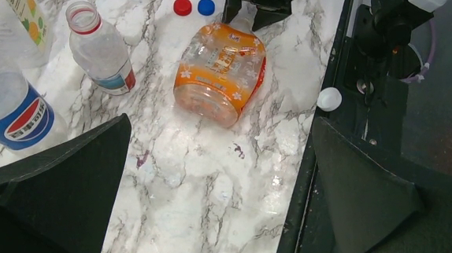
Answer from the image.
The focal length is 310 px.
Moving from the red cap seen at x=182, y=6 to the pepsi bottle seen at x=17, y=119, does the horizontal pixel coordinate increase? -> no
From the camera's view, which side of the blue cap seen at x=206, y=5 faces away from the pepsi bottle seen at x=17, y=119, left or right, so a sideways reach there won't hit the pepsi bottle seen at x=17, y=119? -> right
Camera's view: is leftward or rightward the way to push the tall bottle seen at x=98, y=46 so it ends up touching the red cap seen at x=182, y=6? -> rightward
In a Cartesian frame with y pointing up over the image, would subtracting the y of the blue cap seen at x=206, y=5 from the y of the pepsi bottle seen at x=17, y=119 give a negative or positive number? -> negative
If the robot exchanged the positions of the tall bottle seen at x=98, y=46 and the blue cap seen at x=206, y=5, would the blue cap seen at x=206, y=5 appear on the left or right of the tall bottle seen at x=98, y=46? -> left
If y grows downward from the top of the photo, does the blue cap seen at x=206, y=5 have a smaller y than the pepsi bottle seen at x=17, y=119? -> yes
